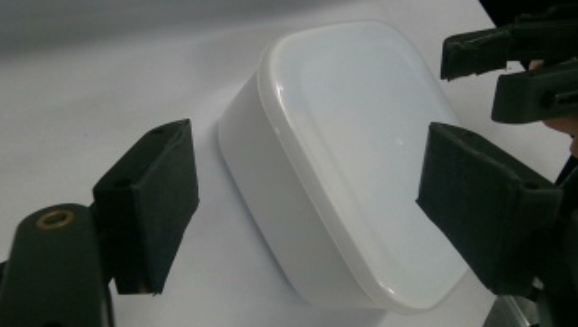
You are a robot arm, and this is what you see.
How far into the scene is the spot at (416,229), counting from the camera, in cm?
15.1 cm
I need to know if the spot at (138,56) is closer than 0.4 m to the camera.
yes
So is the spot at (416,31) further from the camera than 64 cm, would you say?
no
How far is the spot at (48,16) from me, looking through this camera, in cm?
16.1 cm
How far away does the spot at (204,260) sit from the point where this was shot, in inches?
6.4 in
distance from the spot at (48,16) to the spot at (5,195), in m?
0.085 m
